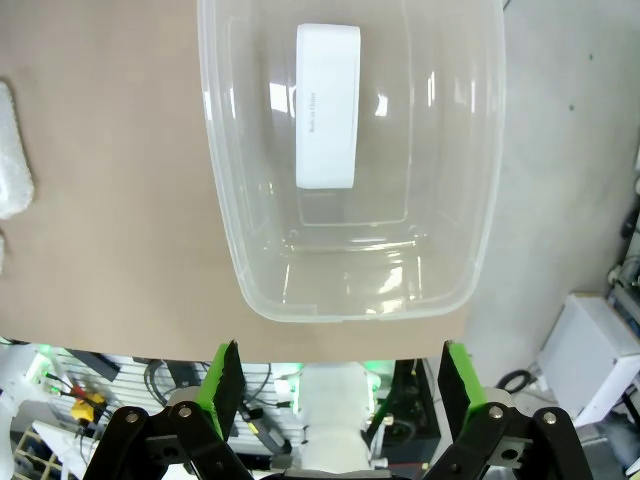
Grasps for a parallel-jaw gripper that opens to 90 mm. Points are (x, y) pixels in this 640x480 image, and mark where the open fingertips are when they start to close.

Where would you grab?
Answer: [[286, 103], [367, 104]]

